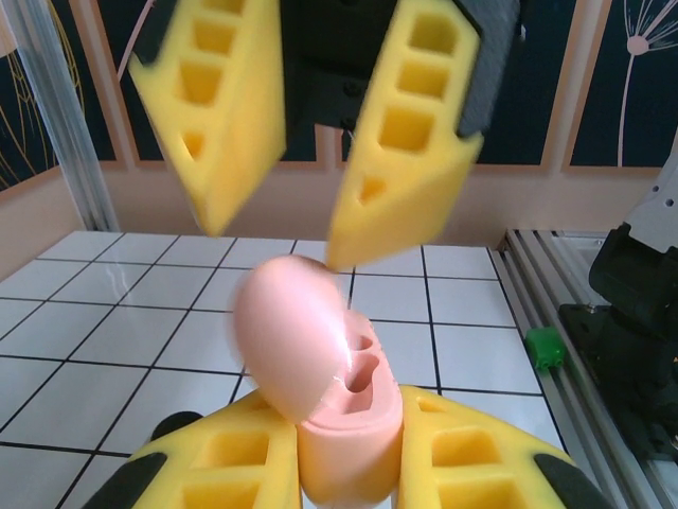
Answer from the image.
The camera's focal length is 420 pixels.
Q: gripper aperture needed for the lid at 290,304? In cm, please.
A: 1.9 cm
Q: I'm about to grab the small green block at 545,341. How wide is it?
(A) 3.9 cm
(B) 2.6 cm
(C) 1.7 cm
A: (A) 3.9 cm
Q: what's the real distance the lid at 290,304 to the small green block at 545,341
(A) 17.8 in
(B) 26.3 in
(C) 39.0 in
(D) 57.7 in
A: (A) 17.8 in
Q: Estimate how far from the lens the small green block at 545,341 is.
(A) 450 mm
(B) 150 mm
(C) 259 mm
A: (A) 450 mm
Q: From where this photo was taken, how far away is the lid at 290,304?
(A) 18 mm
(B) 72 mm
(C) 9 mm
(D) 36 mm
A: (B) 72 mm
